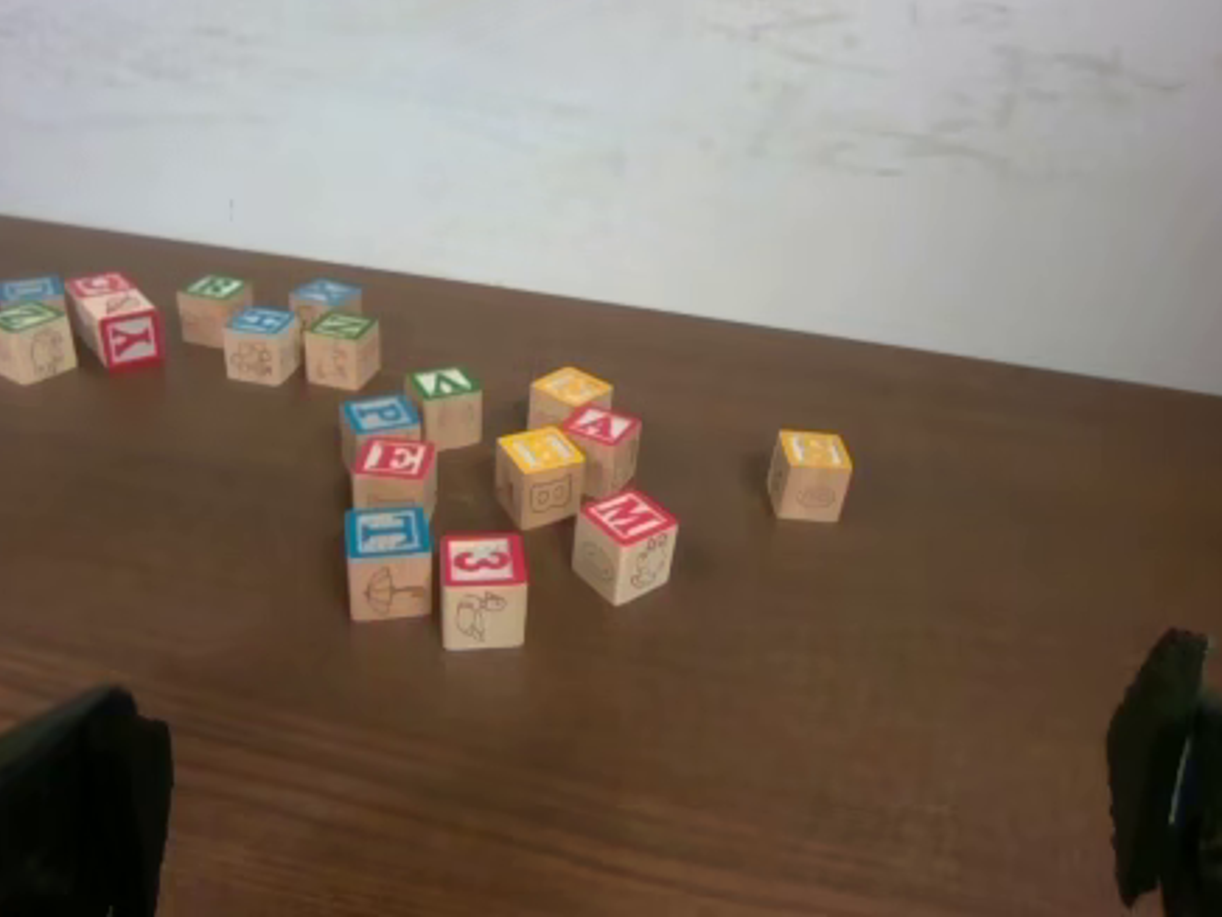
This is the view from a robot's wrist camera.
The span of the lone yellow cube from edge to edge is 36 mm.
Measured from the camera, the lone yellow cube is 418 mm away.
